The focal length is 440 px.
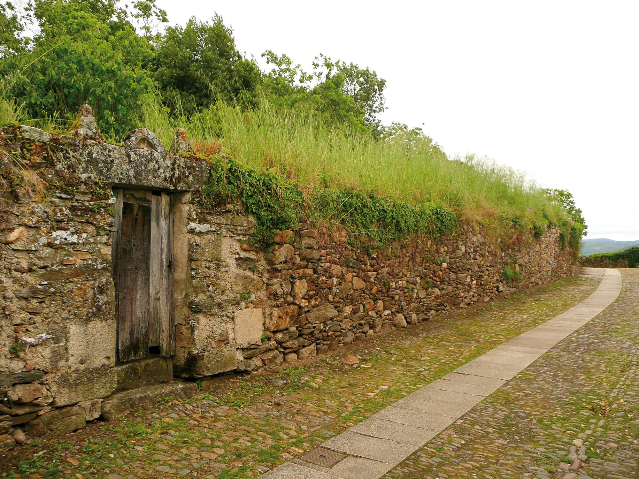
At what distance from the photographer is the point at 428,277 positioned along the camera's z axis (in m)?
9.39

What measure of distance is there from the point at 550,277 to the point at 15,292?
18.2m

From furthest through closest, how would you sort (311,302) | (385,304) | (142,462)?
1. (385,304)
2. (311,302)
3. (142,462)

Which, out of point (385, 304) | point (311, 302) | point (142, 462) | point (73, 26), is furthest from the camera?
point (73, 26)

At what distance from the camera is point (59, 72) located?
24.2ft

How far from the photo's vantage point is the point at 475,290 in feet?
37.3

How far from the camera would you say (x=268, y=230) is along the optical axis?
18.4 ft

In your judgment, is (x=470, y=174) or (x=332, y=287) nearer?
(x=332, y=287)

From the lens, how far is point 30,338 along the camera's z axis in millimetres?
3607

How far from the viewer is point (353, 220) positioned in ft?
24.0

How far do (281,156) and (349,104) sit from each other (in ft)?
53.4

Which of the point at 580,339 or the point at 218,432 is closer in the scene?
the point at 218,432

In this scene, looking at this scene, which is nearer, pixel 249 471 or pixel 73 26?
pixel 249 471

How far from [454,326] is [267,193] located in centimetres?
578

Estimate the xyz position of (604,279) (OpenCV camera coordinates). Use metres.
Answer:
(12.87, 1.79, 19.89)

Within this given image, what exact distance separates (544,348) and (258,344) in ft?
17.2

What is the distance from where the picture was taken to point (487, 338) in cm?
861

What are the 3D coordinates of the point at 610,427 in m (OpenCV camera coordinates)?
(3.00, 1.94, 4.55)

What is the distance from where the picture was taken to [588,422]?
15.3 feet

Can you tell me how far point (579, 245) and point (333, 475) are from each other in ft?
78.5

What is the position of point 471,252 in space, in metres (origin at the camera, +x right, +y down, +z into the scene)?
(3.81, 0.32, 11.05)

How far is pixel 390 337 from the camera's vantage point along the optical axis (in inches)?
316

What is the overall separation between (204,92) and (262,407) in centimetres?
1189
